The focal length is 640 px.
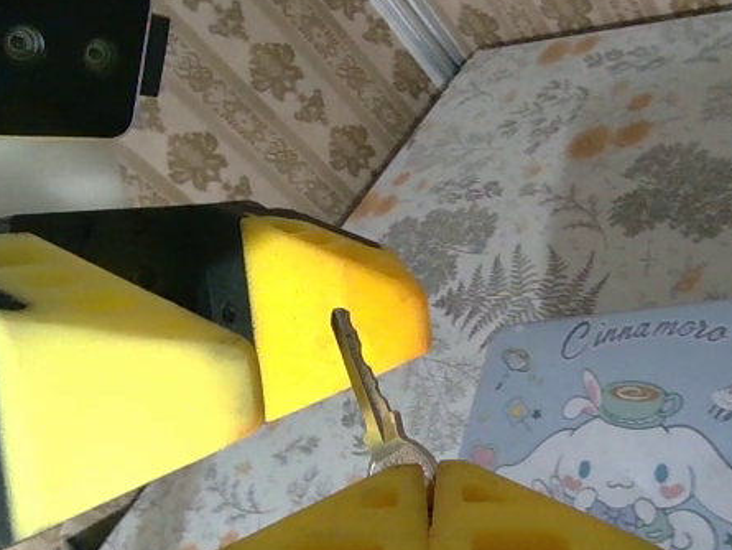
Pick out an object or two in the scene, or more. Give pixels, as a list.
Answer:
- key [361,371]

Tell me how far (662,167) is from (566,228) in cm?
8.4

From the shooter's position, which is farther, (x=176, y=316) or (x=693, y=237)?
(x=693, y=237)

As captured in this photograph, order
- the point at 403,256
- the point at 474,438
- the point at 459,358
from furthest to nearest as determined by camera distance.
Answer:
the point at 403,256, the point at 459,358, the point at 474,438

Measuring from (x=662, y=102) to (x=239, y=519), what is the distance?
489 mm

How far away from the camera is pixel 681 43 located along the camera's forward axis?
0.532 meters

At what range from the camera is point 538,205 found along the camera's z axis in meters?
0.530

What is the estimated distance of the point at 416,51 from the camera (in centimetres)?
84.5

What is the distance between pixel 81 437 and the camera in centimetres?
10.1

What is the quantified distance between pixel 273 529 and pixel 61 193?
4.74 inches

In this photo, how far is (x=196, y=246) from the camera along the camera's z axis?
0.156m

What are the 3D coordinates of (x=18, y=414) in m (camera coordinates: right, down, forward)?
(-0.050, 0.020, 0.098)

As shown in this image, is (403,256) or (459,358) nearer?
(459,358)

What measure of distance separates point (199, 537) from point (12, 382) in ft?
1.709

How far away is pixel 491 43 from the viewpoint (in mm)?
792

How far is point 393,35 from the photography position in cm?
83.0

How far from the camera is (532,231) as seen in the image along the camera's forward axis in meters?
0.517

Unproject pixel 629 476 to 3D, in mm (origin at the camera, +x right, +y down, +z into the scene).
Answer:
(111, 85, 264)
